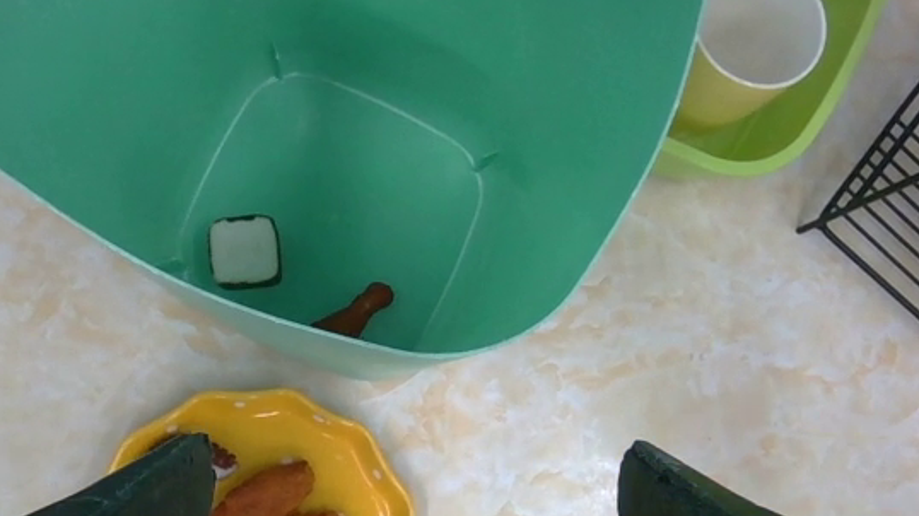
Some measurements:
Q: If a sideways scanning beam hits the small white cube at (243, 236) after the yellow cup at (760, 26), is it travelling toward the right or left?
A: Left
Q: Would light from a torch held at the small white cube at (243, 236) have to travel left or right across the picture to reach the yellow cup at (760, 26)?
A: Right
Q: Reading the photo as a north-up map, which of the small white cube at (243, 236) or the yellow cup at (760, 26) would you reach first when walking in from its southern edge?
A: The small white cube
